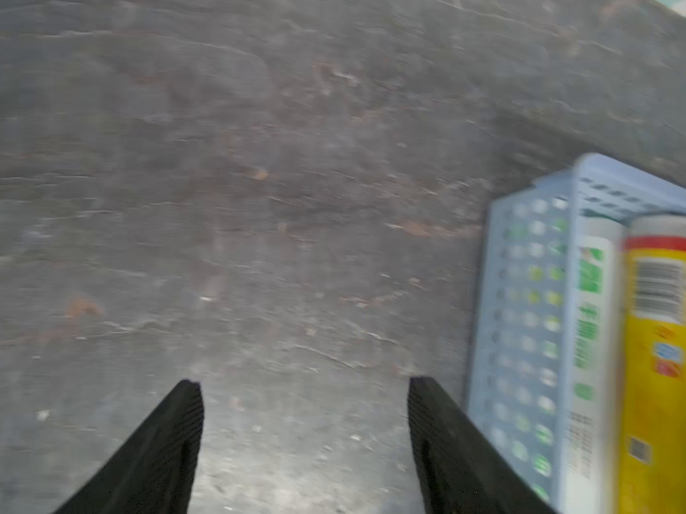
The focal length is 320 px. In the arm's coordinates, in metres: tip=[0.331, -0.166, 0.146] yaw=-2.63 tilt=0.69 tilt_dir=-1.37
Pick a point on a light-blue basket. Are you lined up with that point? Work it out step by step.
Light-blue basket: pixel (602, 186)
Where the gripper would land if lowered vertically: (252, 334)
Error right in the image ≈ 0.228 m
Error up in the image ≈ 0.091 m
Image right, in the arm's axes = (cos(yaw), sin(yaw)) = (cos(-2.63), sin(-2.63)) = (-0.872, -0.490)
Image up, in the arm's axes = (-sin(yaw), cos(yaw)) = (0.490, -0.872)
Move = error right * image right + error up * image up = 0.228 * (-0.872, -0.490) + 0.091 * (0.490, -0.872) = (-0.154, -0.191) m
New position = tip + move = (0.331, -0.166) + (-0.154, -0.191) = (0.177, -0.357) m
Length of the move = sqrt((-0.154)^2 + (-0.191)^2) = 0.245 m
Lined up (within 0.02 m)? 0.245 >= 0.02, so no
